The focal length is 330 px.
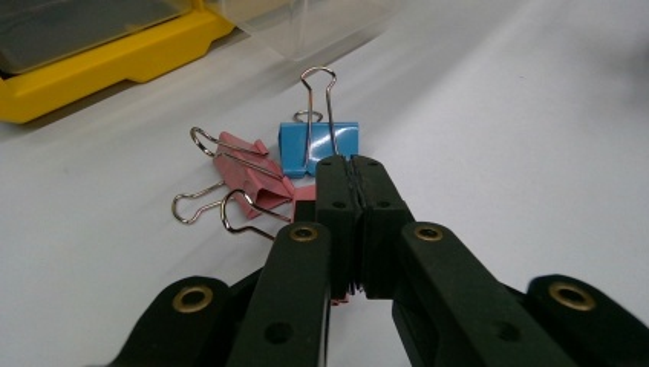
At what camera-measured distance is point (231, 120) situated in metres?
0.199

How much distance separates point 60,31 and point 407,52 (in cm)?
22.8

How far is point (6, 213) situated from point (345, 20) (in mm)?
207

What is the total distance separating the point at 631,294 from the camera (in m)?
0.155

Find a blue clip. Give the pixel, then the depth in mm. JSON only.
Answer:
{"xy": [319, 142], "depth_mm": 173}

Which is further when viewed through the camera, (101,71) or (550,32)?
(550,32)

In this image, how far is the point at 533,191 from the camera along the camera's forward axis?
7.42 inches

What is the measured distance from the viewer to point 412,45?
27.5 centimetres

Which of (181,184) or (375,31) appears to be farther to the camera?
(375,31)

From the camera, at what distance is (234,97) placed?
0.212 metres

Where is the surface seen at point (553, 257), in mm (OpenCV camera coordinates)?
(113, 36, 163)

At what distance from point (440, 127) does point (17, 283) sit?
8.91 inches

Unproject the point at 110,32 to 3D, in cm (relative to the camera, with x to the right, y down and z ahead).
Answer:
(-12.5, -8.8, 19.3)

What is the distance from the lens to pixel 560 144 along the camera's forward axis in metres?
0.217

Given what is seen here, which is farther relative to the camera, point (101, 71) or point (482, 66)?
point (482, 66)

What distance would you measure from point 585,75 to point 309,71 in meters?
0.230

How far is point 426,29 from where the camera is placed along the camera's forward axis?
0.966 feet

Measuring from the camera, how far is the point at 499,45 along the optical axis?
291mm
